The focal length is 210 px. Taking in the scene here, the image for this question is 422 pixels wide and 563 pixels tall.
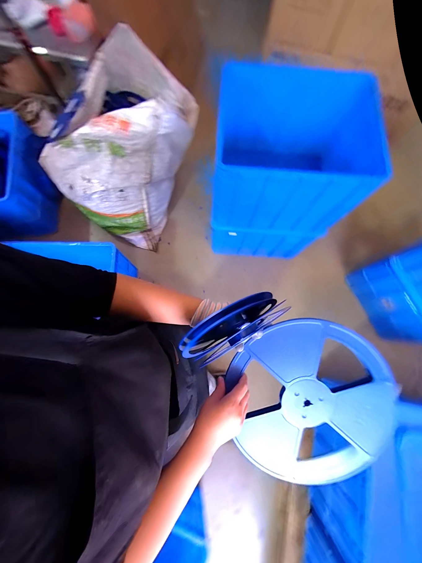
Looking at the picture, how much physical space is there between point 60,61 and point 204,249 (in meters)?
1.794

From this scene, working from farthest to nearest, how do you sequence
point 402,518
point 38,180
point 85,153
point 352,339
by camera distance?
point 38,180
point 85,153
point 402,518
point 352,339

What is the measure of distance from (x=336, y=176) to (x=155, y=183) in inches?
37.98

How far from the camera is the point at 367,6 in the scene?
3.292 ft

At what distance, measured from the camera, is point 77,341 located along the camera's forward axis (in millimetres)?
200

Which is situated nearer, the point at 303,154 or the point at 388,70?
the point at 303,154

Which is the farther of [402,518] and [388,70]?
[388,70]

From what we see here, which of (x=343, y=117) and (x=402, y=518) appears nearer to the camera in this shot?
(x=402, y=518)

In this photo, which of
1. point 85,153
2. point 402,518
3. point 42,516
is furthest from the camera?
point 85,153

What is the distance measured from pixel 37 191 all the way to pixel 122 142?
29.99 inches

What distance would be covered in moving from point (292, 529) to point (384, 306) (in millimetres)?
1177

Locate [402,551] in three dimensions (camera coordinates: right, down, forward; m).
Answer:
(0.605, 0.855, 0.663)

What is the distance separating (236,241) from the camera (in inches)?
49.85

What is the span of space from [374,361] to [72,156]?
55.48 inches

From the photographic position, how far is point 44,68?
1647 mm

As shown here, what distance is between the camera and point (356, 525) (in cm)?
71.8

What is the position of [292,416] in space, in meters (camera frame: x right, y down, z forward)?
(0.163, 0.268, 0.417)

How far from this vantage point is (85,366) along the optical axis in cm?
20.5

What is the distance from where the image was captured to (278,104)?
0.873 metres

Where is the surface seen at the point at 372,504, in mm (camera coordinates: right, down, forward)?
(542, 745, 700)

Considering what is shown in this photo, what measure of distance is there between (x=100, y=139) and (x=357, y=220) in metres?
1.656

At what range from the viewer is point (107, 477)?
184 millimetres

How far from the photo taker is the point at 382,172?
0.685 meters
